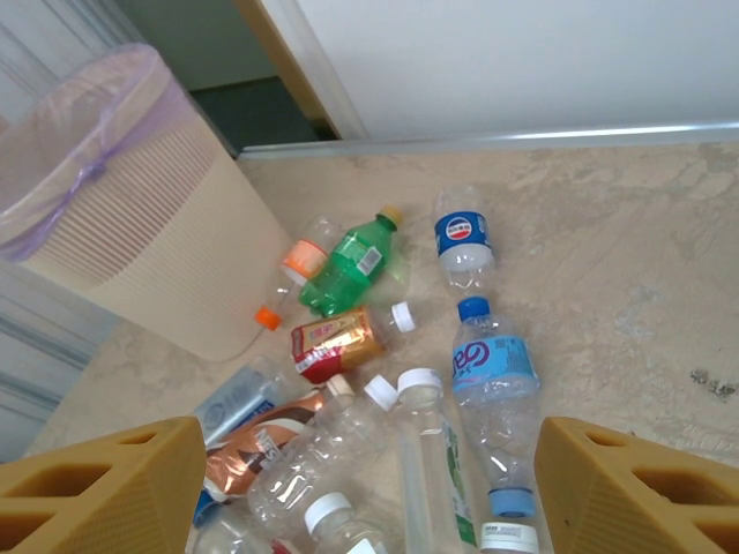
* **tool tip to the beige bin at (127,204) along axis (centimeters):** 32.4
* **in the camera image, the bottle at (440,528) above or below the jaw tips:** below
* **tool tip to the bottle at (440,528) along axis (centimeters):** 14.0
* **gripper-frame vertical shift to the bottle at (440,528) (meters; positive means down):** 0.237
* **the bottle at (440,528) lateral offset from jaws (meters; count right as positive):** 0.051
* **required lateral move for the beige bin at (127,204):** left
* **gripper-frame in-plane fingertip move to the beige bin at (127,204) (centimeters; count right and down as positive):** (-22.2, 5.6)
